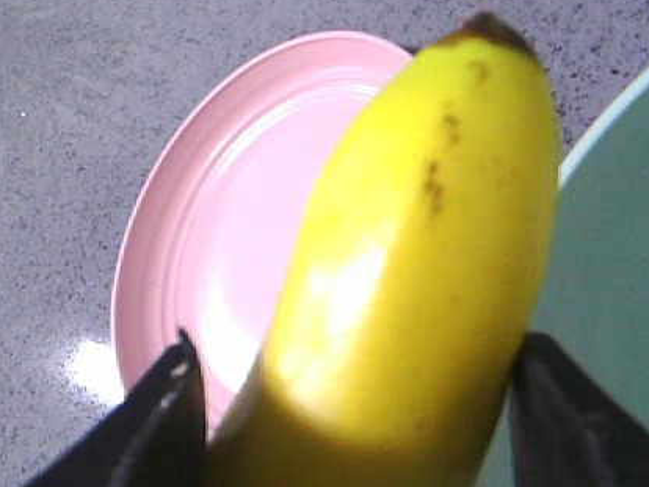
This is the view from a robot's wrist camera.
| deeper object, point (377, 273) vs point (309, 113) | Point (309, 113). |
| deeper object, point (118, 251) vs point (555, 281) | Point (118, 251). |
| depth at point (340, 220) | 9.8 cm. |
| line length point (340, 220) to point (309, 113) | 28.1 cm. |
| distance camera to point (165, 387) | 10.1 cm. |
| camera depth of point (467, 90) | 9.6 cm. |
